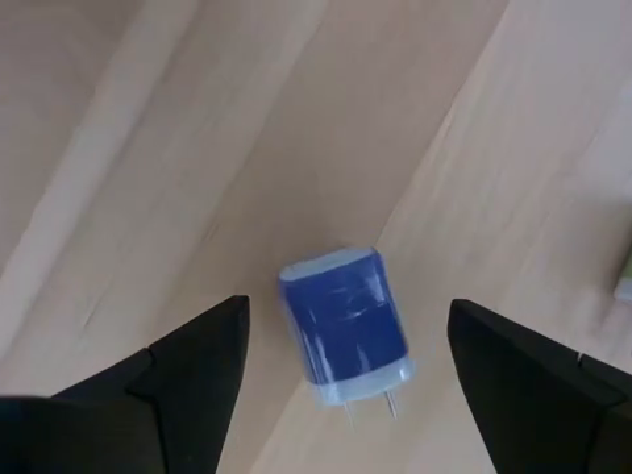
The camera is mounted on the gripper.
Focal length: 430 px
point (319, 369) depth (from camera) - 0.107 meters
sensor-to-small blue plug charger at (345, 324) distance - 0.105 meters
camera-to-point (108, 58) distance - 0.119 meters
distance from camera to point (344, 441) - 0.137 meters
